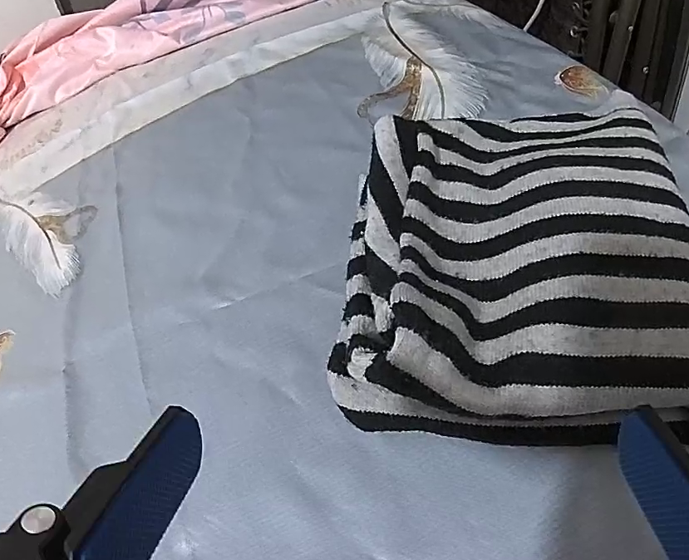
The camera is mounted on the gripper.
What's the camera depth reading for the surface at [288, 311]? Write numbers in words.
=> Thirty-three centimetres
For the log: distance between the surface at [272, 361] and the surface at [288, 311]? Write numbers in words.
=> Four centimetres
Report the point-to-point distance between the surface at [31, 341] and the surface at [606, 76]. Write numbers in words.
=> Seventy-two centimetres
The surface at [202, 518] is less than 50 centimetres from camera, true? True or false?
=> True
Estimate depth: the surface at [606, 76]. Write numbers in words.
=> Fifty-eight centimetres
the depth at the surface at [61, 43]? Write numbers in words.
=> Sixty-nine centimetres
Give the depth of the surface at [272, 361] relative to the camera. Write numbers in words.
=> Thirty-one centimetres
